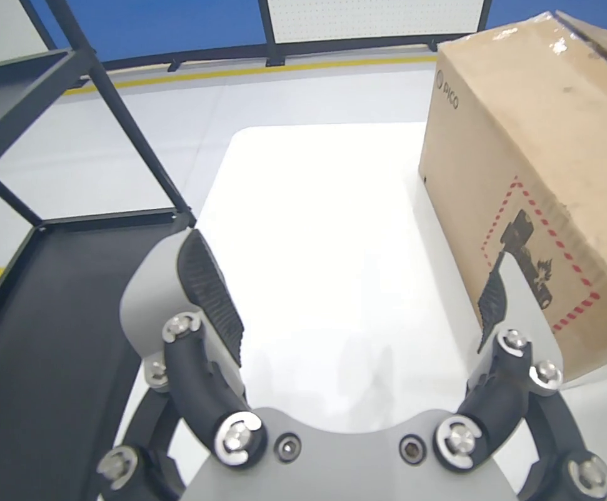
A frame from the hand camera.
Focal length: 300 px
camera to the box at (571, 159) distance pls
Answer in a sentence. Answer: It's about 0.156 m away.
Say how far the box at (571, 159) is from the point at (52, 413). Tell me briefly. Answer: About 0.708 m.
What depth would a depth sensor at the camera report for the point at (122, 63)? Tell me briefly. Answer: Depth: 2.121 m.
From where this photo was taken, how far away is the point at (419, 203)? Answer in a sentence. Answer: It's roughly 0.369 m from the lens.
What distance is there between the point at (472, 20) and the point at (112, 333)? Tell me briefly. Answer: 2.664 m
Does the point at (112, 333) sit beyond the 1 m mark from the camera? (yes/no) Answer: No.
